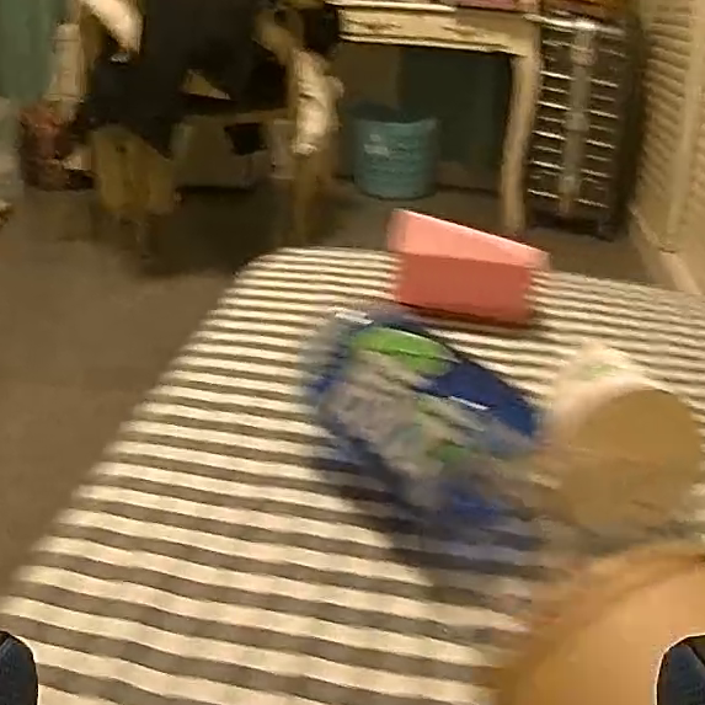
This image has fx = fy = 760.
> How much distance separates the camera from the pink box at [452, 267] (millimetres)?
475
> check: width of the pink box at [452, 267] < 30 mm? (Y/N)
N
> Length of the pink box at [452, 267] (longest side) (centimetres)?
9.4
